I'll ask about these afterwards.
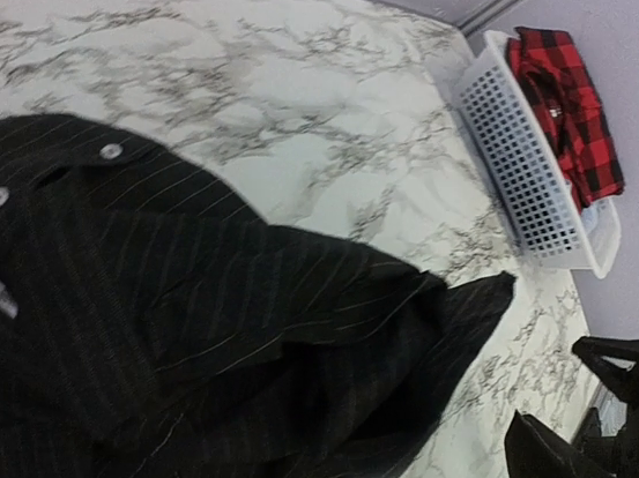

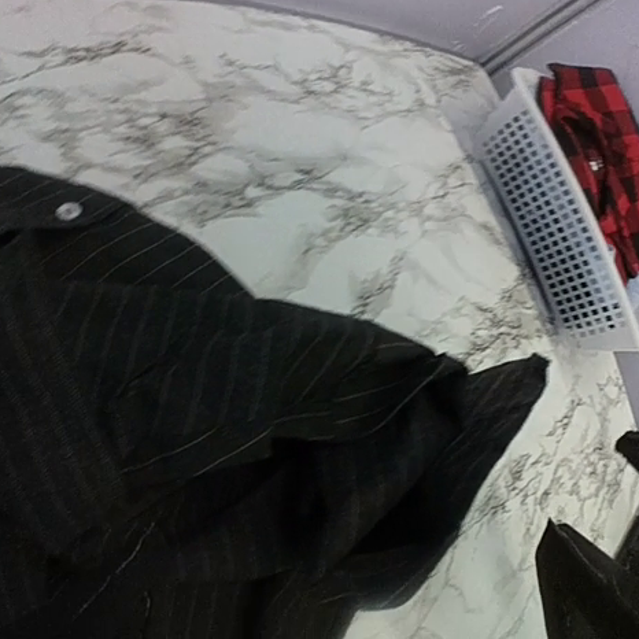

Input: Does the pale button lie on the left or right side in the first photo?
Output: left
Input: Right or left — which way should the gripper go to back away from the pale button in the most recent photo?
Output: right
